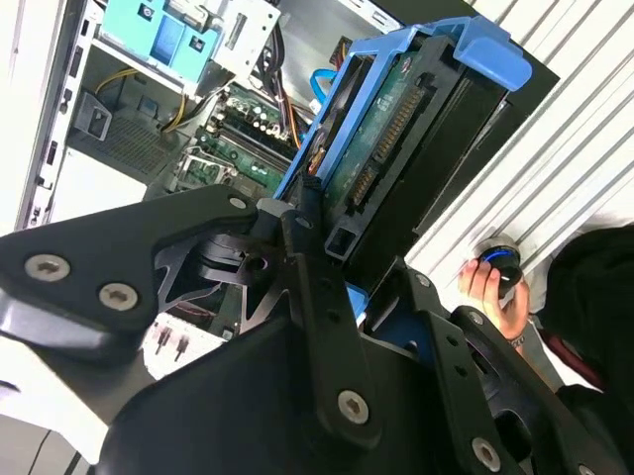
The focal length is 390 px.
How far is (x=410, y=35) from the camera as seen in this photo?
124 mm

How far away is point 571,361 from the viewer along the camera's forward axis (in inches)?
38.48

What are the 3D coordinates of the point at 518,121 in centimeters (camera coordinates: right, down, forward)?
(17.3, -9.7, 33.2)

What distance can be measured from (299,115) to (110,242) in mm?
391

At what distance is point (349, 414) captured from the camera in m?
0.062

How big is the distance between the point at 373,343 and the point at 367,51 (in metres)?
0.130

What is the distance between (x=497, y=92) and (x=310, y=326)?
0.080 meters

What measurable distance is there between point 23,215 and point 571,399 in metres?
0.943

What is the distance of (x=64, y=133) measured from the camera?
0.351 meters

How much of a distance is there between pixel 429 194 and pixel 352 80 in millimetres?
89

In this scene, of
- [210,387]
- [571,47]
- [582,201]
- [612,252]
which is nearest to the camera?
[210,387]

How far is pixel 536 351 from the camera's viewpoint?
1.077 metres

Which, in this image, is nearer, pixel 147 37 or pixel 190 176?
pixel 147 37

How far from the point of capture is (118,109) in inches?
18.48

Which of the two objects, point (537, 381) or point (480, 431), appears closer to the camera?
point (480, 431)

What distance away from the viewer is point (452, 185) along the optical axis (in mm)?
363

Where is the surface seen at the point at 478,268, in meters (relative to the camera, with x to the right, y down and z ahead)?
(0.244, 0.049, 0.584)

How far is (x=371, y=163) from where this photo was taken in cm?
11.8

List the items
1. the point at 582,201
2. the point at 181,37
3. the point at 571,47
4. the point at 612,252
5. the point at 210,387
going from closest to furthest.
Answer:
the point at 210,387 < the point at 181,37 < the point at 571,47 < the point at 582,201 < the point at 612,252

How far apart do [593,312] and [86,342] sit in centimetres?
97.3

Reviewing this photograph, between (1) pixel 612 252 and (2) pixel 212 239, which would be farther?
(1) pixel 612 252

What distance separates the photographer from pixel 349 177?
5.03 inches

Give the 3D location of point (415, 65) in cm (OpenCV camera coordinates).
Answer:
(2.9, -4.9, 11.2)
